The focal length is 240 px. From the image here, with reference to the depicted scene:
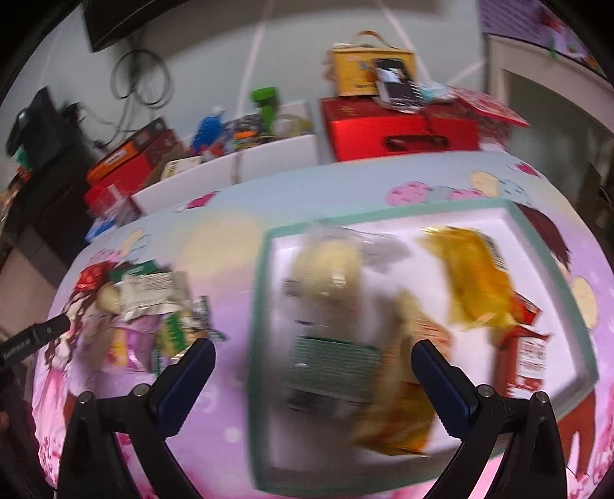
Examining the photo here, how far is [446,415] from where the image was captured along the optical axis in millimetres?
65

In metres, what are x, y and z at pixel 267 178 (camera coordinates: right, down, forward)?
(-0.072, -0.153, 0.365)

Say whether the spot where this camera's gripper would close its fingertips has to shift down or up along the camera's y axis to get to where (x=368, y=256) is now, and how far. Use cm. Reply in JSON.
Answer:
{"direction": "up", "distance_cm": 5.0}

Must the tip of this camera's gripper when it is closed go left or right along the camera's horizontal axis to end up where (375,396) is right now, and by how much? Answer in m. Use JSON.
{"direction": "right", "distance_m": 0.037}

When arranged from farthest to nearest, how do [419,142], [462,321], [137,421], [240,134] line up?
[240,134] → [419,142] → [462,321] → [137,421]

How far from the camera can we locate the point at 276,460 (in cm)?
13.2

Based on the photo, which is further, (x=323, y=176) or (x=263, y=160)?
(x=263, y=160)

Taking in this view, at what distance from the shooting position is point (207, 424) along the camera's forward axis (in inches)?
6.09

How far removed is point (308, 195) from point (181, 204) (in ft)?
0.787

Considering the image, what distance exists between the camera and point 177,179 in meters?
0.388

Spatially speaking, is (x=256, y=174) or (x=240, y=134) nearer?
(x=256, y=174)

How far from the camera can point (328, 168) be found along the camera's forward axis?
0.350 m

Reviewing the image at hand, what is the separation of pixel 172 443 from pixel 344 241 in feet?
0.795

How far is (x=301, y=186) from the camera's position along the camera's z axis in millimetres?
329

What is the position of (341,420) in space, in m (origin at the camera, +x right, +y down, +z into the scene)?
(0.022, 0.107, 0.144)

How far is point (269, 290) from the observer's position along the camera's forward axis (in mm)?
220

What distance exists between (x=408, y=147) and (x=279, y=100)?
0.399 meters

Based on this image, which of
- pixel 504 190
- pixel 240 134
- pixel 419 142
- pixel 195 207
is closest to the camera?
pixel 504 190

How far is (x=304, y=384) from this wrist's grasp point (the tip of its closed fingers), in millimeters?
38

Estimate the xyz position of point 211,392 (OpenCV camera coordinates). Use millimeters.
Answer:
(-86, 106, 173)

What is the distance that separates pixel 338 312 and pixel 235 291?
11.1cm

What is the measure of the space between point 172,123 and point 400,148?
0.671 m

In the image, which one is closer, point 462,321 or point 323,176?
point 462,321

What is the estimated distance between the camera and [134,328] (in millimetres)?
191

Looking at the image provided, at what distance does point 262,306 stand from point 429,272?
15.6 cm

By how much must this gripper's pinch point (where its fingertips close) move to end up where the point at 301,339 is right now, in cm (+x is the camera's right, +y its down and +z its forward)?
(-0.8, 1.3, 3.4)

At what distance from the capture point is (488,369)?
135 mm
